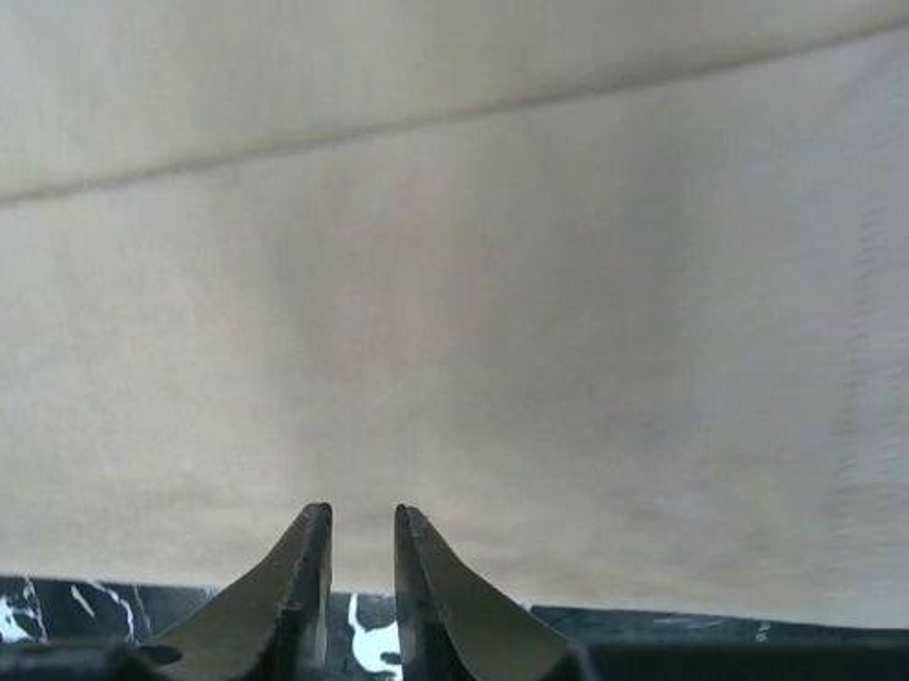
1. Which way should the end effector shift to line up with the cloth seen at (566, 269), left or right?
That's right.
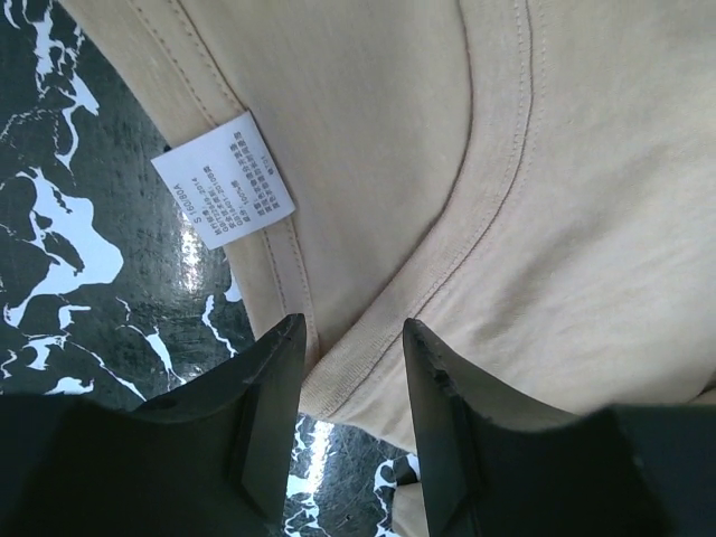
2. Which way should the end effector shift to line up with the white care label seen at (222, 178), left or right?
That's left.
